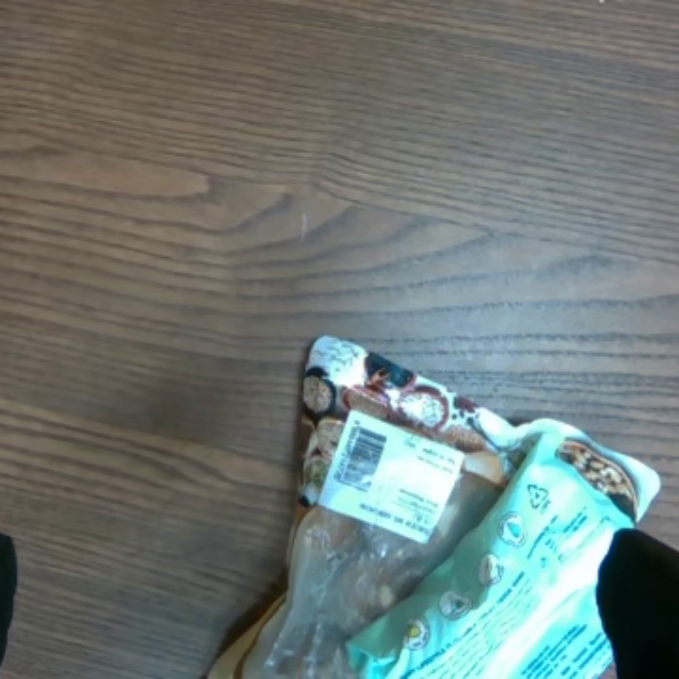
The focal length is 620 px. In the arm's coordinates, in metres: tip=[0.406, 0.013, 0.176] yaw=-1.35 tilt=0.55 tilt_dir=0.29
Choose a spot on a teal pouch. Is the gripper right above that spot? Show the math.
Teal pouch: pixel (521, 564)
Where the gripper would land: (311, 461)
Error right in the image ≈ 0.078 m
Error up in the image ≈ -0.035 m
Image right, in the arm's axes = (cos(yaw), sin(yaw)) = (cos(-1.35), sin(-1.35)) = (0.219, -0.976)
Image up, in the arm's axes = (-sin(yaw), cos(yaw)) = (0.976, 0.219)
Move = error right * image right + error up * image up = 0.078 * (0.219, -0.976) + (-0.035) * (0.976, 0.219) = (-0.017, -0.084) m
Target = tip + move = (0.406, 0.013) + (-0.017, -0.084) = (0.389, -0.071) m
Length of the move = sqrt((-0.017)^2 + (-0.084)^2) = 0.086 m
Lined up (within 0.02 m)? 0.086 >= 0.02, so no
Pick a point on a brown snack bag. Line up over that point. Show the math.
Brown snack bag: pixel (381, 470)
Where the gripper would land: (311, 461)
Error right in the image ≈ 0.028 m
Error up in the image ≈ -0.003 m
Image right, in the arm's axes = (cos(yaw), sin(yaw)) = (cos(-1.35), sin(-1.35)) = (0.219, -0.976)
Image up, in the arm's axes = (-sin(yaw), cos(yaw)) = (0.976, 0.219)
Move = error right * image right + error up * image up = 0.028 * (0.219, -0.976) + (-0.003) * (0.976, 0.219) = (0.003, -0.028) m
Target = tip + move = (0.406, 0.013) + (0.003, -0.028) = (0.409, -0.015) m
Length of the move = sqrt(0.003^2 + (-0.028)^2) = 0.028 m
Lined up to begin with (within 0.02 m)? 0.028 >= 0.02, so no
